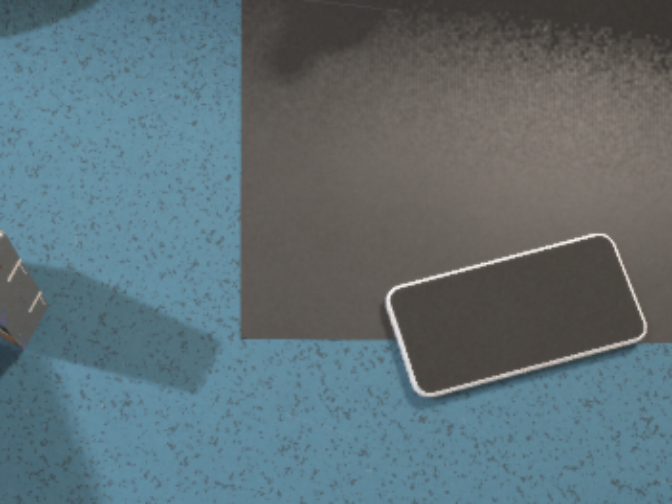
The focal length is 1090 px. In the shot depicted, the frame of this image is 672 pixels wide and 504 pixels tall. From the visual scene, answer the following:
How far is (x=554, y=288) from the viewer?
2.471 ft

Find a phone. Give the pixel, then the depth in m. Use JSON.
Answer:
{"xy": [514, 315], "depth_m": 0.745}

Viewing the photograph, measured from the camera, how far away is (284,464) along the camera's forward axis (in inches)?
27.87

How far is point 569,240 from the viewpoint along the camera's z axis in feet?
2.51

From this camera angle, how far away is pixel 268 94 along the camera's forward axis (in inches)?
30.85
